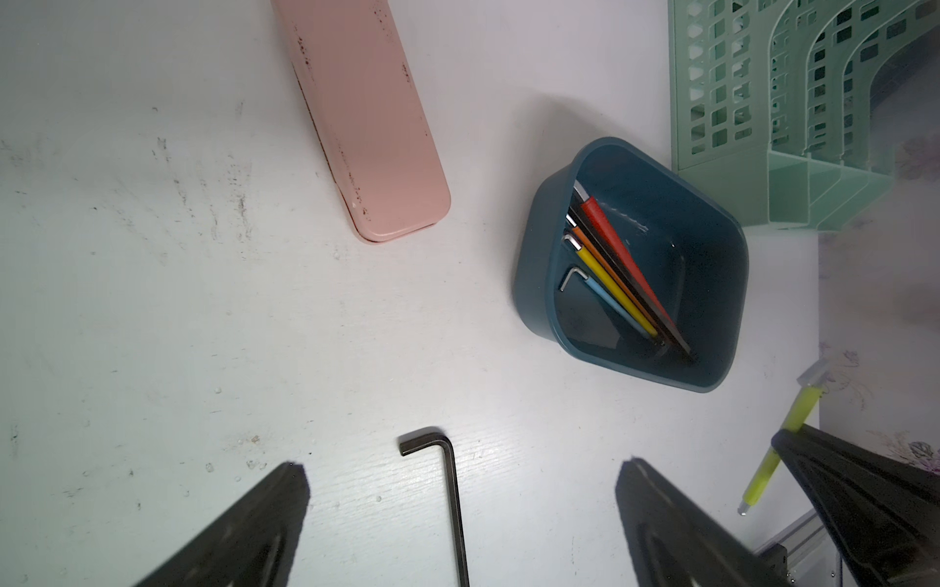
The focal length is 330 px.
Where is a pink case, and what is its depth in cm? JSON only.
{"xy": [344, 43], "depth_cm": 20.6}
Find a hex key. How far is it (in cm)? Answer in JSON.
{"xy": [429, 439], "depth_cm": 26.1}
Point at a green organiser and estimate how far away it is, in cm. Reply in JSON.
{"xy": [788, 70], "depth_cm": 35.0}
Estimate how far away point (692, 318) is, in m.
0.361
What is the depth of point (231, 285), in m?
0.208
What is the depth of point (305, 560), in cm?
22.9
